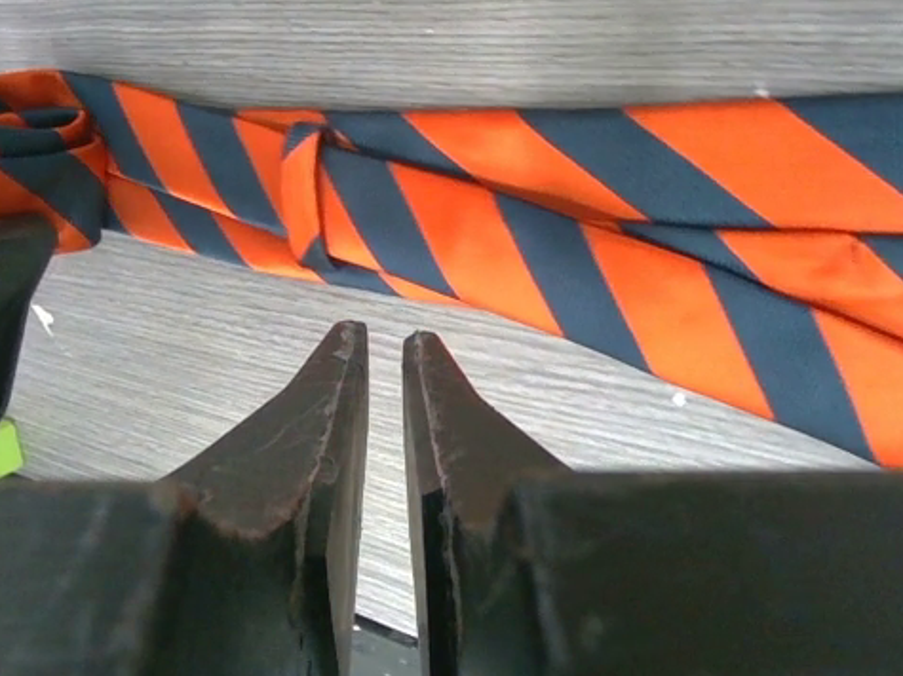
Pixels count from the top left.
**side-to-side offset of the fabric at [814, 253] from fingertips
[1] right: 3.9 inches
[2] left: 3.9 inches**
1

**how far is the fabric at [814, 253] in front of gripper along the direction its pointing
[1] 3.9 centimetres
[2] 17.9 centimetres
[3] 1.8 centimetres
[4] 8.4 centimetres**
1

